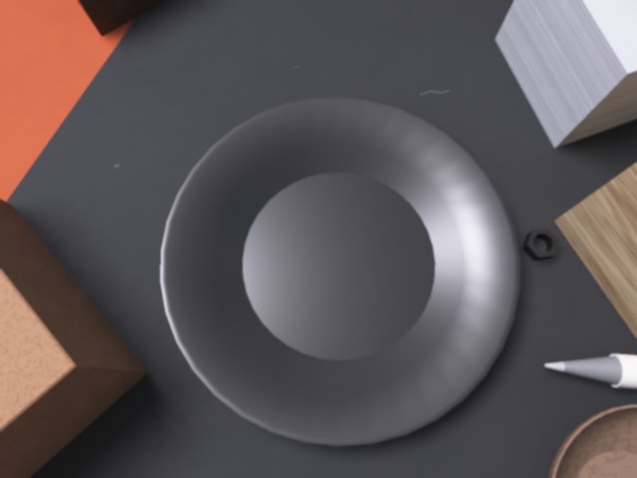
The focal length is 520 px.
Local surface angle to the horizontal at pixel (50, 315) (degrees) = 90 degrees
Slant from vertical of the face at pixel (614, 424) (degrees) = 45 degrees
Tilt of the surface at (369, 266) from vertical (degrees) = 90 degrees
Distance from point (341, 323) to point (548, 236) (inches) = 5.1in
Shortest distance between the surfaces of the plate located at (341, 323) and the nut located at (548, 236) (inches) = 0.7in
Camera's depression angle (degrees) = 74 degrees
